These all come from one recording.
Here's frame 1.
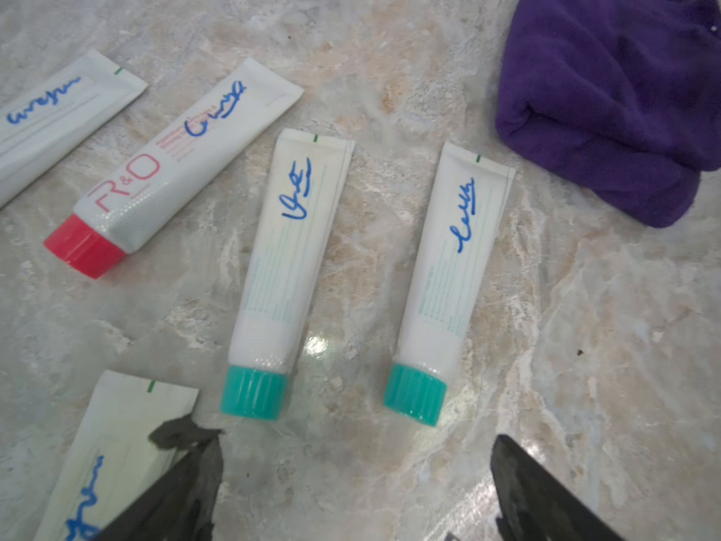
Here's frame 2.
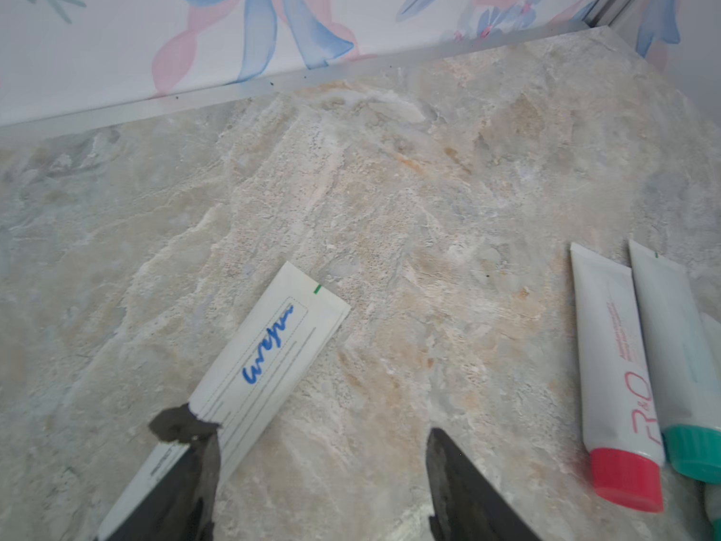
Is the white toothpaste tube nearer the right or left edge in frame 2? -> right
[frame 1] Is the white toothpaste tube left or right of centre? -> left
